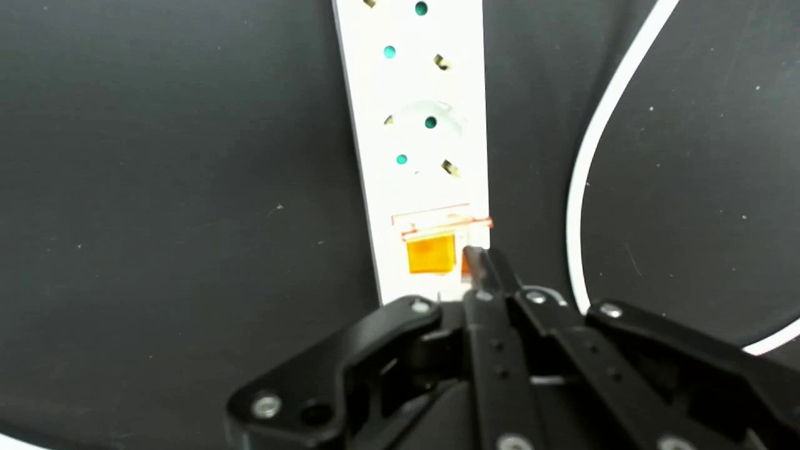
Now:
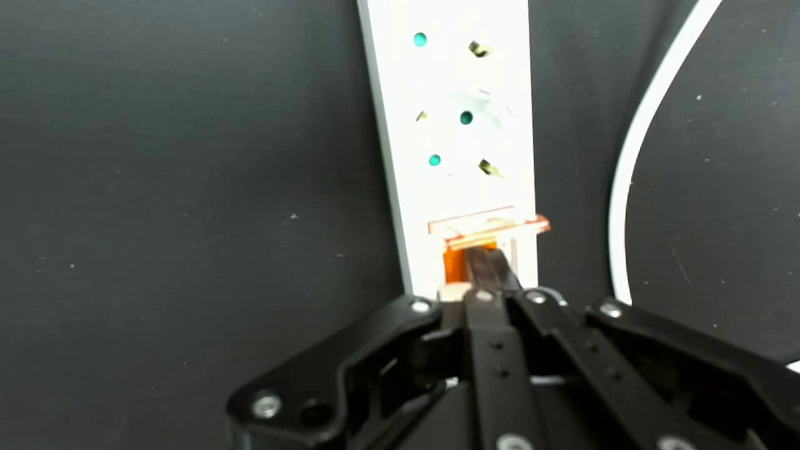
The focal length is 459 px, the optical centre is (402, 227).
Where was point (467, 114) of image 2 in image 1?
[432, 119]
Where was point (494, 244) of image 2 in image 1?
[453, 237]
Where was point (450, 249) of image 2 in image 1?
[407, 241]
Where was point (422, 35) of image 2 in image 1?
[392, 48]
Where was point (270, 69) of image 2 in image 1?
[256, 74]
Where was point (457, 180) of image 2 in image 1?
[421, 177]
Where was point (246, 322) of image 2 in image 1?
[233, 301]
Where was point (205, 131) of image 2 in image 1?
[197, 128]
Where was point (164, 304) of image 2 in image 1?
[159, 282]
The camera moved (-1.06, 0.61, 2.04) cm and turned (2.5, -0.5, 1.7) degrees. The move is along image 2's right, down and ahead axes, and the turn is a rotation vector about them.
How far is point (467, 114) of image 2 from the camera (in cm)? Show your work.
In image 1: (432, 119)
Lens distortion: small
Without the rotation = (432, 119) rotated by (-2.5, 0.5, -1.7) degrees = (433, 139)
Shift in x = 433 - 467 = -34 px
Pixels from centre = 433 - 402 = 31 px
Depth = (focal length * move right - pixels from centre * move ahead) / shift = (459 * (-1.06) - 31 * 2.04) / (-34) = (-486.54 - 63.24) / (-34) = -549.78 / (-34) = 16.2 cm
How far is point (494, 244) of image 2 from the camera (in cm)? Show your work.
In image 1: (453, 237)
Lens distortion: small
Without the rotation = (453, 237) rotated by (-2.5, 0.5, -1.7) degrees = (458, 256)
Shift in x = 458 - 494 = -36 px
Pixels from centre = 458 - 402 = 56 px
Depth = (focal length * move right - pixels from centre * move ahead) / shift = (459 * (-1.06) - 56 * 2.04) / (-36) = (-486.54 - 114.24) / (-36) = -600.78 / (-36) = 16.7 cm
